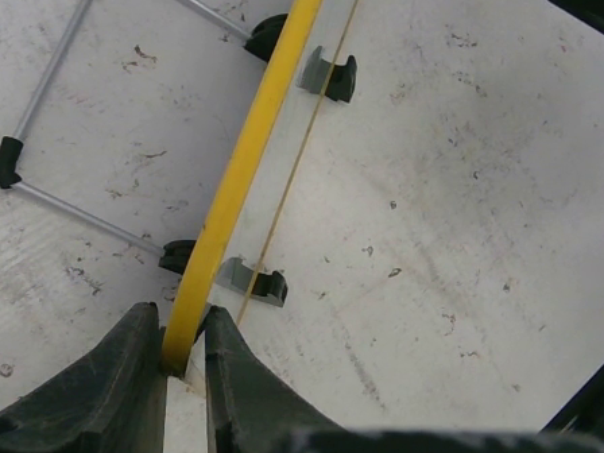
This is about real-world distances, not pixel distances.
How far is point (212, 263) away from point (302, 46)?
0.05 metres

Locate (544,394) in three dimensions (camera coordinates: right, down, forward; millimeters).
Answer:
(170, 120, 445)

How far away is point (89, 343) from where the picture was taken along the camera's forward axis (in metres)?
0.29

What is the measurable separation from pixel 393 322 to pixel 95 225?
0.655 feet

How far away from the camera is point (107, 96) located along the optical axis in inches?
12.41

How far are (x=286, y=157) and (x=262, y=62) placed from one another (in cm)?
6.1

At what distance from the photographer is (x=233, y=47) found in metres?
0.36

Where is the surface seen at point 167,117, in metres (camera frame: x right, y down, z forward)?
(-0.078, -0.063, 0.331)

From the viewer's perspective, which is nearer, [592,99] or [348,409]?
[348,409]

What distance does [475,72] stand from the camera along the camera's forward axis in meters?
0.46

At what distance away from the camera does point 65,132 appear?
0.986 ft

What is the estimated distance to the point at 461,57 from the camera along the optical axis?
17.87 inches

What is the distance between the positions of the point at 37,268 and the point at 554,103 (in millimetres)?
408

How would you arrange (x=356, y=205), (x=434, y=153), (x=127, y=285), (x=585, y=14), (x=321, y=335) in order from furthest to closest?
(x=434, y=153), (x=356, y=205), (x=321, y=335), (x=127, y=285), (x=585, y=14)

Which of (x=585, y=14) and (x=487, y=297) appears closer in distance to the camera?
(x=585, y=14)

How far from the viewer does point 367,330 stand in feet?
1.24

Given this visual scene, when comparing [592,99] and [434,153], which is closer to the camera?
[434,153]

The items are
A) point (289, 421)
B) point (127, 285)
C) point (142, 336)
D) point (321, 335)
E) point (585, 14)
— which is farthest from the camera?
point (321, 335)

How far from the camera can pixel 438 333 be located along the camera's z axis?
406 mm

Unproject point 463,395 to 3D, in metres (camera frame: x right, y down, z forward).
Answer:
(0.106, 0.114, 0.408)

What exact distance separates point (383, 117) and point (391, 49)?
51 mm

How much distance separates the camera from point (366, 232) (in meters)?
0.39

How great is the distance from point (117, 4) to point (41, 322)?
0.18 m
